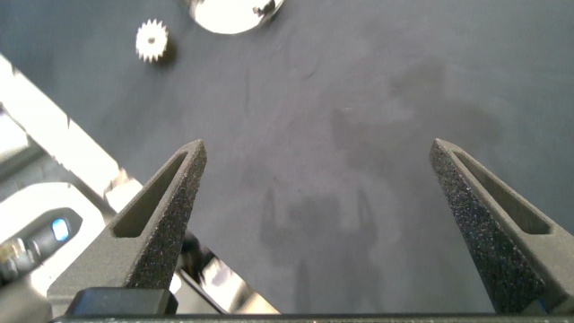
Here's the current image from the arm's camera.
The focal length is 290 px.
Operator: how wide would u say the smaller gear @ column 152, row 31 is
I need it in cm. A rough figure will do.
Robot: Approximately 4 centimeters.
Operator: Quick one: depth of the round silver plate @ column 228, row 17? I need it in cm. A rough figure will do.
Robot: 37 centimeters from the camera.
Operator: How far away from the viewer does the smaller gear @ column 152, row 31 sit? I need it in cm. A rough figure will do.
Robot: It's roughly 38 centimeters from the lens.
